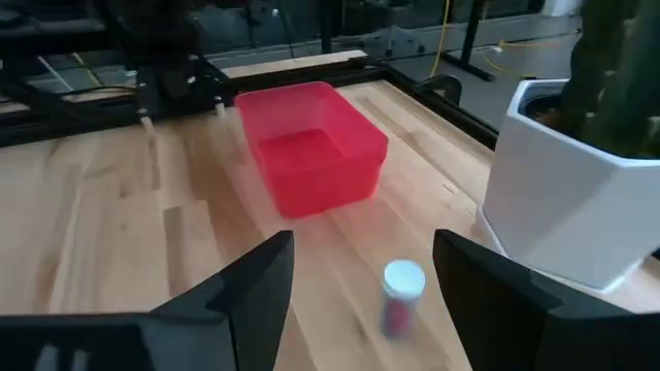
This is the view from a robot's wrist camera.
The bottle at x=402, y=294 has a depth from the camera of 21 centimetres.
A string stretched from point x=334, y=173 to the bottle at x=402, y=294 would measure 14 centimetres.
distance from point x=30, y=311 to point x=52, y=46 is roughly 71 centimetres
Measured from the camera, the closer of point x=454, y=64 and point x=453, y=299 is point x=453, y=299.
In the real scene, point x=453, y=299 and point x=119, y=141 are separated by 50 centimetres, point to point.
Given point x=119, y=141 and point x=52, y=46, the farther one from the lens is point x=52, y=46.
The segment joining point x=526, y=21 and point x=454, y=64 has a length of 234 centimetres.
